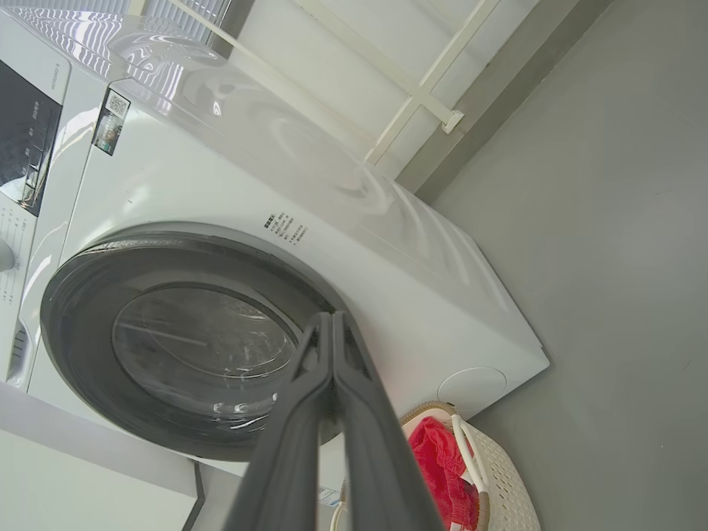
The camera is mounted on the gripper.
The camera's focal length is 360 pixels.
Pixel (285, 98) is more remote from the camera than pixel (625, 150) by 49.1 cm.
